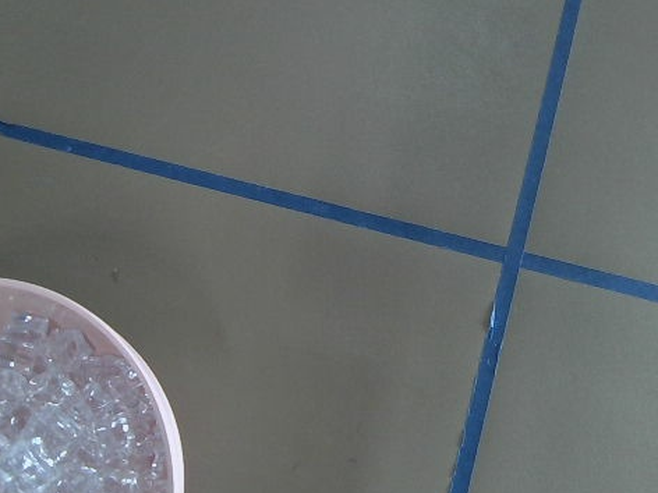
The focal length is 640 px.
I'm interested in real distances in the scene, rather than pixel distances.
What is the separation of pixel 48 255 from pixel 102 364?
0.10 metres

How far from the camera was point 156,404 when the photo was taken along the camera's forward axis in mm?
294

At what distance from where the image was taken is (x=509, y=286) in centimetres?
38.5

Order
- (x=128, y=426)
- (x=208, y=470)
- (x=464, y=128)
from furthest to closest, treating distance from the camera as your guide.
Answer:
(x=464, y=128) → (x=208, y=470) → (x=128, y=426)

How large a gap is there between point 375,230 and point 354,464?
0.14m

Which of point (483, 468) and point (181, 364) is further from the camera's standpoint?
point (181, 364)

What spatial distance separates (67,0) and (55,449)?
0.29 m

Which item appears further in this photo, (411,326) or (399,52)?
(399,52)

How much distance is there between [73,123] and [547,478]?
36.5 cm

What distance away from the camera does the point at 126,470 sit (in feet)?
1.13

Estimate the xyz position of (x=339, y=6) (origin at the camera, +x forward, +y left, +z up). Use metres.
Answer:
(0.426, -0.007, 0.160)

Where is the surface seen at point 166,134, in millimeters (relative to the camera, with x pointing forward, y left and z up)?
(418, 105, 72)

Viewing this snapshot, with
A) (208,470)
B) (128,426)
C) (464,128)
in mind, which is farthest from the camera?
(464,128)

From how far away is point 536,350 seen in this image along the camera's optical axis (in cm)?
37.7

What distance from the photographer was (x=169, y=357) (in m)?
0.39

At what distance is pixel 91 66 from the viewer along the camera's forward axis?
431 mm

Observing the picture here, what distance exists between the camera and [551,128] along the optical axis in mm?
400

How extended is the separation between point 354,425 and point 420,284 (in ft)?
0.30

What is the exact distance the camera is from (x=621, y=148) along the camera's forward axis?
395mm

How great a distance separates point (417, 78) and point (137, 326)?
0.23 meters

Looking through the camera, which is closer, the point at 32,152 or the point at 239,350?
the point at 239,350

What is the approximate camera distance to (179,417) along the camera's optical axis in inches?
15.17

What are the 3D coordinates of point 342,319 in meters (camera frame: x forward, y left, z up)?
(0.389, -0.008, -0.044)
